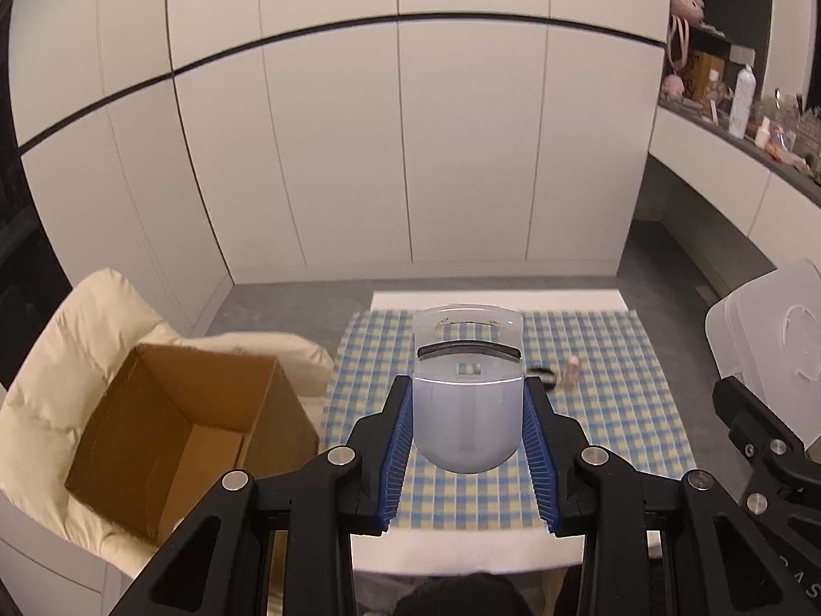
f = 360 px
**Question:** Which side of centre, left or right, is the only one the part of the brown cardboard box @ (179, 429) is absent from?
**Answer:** right

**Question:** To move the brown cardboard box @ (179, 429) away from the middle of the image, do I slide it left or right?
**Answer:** left

